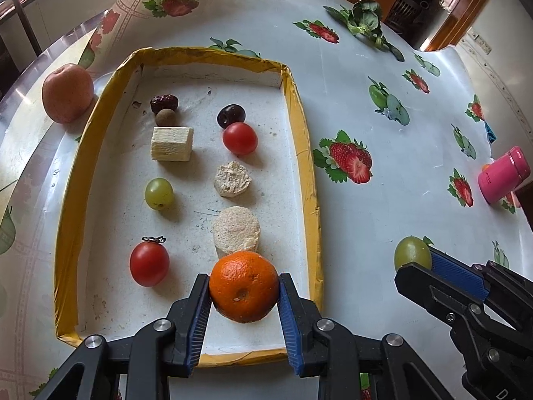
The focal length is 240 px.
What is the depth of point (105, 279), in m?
0.163
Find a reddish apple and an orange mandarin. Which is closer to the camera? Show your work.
Reddish apple: pixel (68, 93), depth ~ 17.5 cm
Orange mandarin: pixel (244, 294), depth ~ 10.1 cm
Compare the depths: 10.1 < 17.5
Answer: orange mandarin
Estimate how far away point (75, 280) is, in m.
0.141
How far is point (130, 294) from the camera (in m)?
0.163
